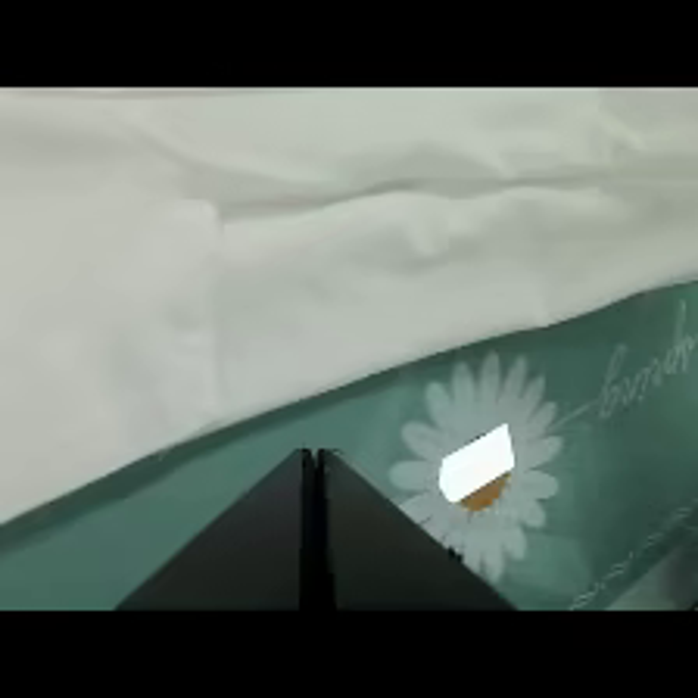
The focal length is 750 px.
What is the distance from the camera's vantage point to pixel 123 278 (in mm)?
264

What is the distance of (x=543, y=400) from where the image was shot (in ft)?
1.312

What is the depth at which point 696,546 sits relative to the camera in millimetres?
502

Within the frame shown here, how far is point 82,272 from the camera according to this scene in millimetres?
256

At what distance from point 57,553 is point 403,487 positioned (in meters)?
0.157

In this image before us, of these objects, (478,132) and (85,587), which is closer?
(85,587)

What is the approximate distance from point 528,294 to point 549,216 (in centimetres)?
4.3

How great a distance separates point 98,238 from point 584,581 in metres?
0.335

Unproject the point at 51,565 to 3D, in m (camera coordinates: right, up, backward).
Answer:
(-0.094, -0.071, -0.258)

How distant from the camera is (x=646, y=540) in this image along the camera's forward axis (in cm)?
46.7

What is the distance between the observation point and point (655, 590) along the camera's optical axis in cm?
47.9

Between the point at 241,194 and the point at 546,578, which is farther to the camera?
the point at 546,578

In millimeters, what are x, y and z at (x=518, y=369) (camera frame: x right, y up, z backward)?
(100, -4, -386)

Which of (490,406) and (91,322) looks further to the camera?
(490,406)

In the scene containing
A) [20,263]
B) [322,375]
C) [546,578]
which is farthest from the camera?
[546,578]

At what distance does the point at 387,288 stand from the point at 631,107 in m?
0.201

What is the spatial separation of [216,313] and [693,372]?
0.340m

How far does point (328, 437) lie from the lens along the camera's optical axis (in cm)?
32.1

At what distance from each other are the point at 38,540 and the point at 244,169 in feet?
0.504

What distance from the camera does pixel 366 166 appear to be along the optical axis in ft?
1.049

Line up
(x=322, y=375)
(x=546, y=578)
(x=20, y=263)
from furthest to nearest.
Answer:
(x=546, y=578)
(x=322, y=375)
(x=20, y=263)

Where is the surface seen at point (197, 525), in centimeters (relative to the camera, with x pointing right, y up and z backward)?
(-4.9, -6.3, -28.8)

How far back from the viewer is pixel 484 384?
0.373m
